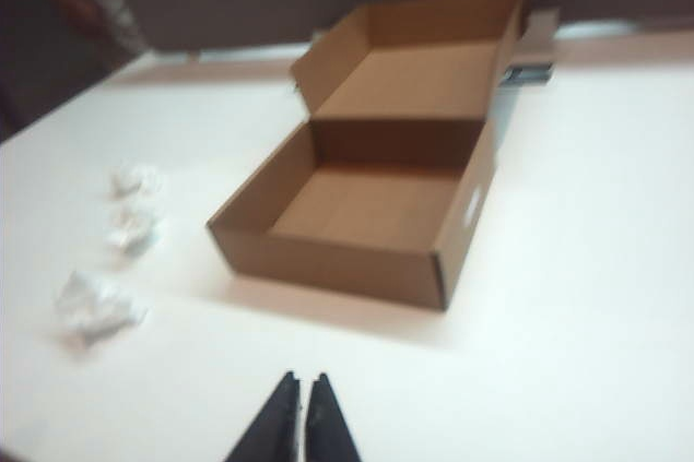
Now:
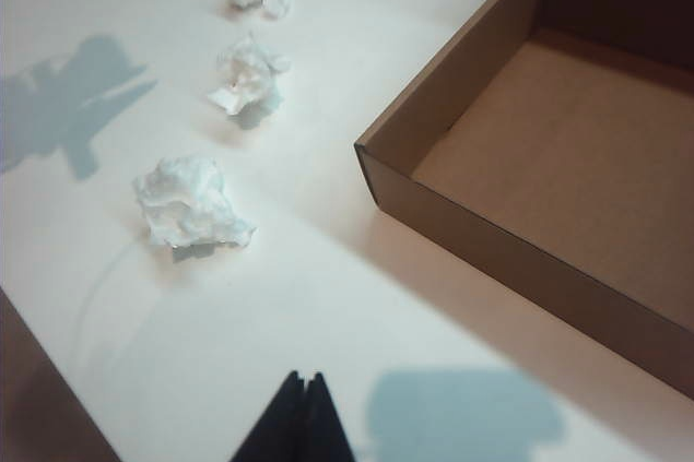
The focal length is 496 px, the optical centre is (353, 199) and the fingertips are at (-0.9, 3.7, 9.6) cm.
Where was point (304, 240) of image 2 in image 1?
[184, 306]
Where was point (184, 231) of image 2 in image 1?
[93, 315]
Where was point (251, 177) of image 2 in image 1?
[142, 283]
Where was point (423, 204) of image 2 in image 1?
[265, 251]
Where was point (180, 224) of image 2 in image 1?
[90, 311]
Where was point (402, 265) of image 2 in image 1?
[255, 298]
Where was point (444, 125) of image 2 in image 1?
[270, 219]
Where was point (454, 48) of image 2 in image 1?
[264, 168]
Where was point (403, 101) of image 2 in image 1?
[237, 195]
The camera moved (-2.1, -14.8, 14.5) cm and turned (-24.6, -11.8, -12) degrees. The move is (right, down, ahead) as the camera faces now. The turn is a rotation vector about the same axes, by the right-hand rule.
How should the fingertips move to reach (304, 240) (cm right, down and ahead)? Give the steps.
In image 1: (184, 306)
Lens distortion: small
Corrected for the turn = (184, 306) rotated by (24.6, 11.8, 12) degrees = (296, 65)
Shift in y = 65 - 240 = -175 px
Pixels from centre = 65 - 199 = -134 px
Depth = (focal length * move down - pixels from centre * move ahead) / shift = (496 * (-14.8) - (-134) * 14.5) / (-175) = (-7340.8 - (-1943)) / (-175) = -5397.8 / (-175) = 30.8 cm
Right of the camera = (x - centre x) * depth / focal length = (304 - 353) * 30.8 / 496 = -3.0 cm
Down from the camera = (y - centre y) * depth / focal length = (240 - 199) * 30.8 / 496 = 2.5 cm
Offset = (right, down, depth) - fingertips = (-3.0, 2.5, 30.8) - (-0.9, 3.7, 9.6) = (-2.1, -1.2, 21.2) cm
Would the fingertips close on that exact spot? no
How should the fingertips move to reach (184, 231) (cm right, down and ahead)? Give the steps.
In image 1: (93, 315)
Lens distortion: small
Corrected for the turn = (93, 315) rotated by (24.6, 11.8, 12) degrees = (215, 56)
Shift in y = 56 - 231 = -175 px
Pixels from centre = 56 - 199 = -143 px
Depth = (focal length * move down - pixels from centre * move ahead) / shift = (496 * (-14.8) - (-143) * 14.5) / (-175) = (-7340.8 - (-2073.5)) / (-175) = -5267.3 / (-175) = 30.1 cm
Right of the camera = (x - centre x) * depth / focal length = (184 - 353) * 30.1 / 496 = -10.3 cm
Down from the camera = (y - centre y) * depth / focal length = (231 - 199) * 30.1 / 496 = 1.9 cm
Offset = (right, down, depth) - fingertips = (-10.3, 1.9, 30.1) - (-0.9, 3.7, 9.6) = (-9.4, -1.8, 20.5) cm
Would the fingertips close on that exact spot? no
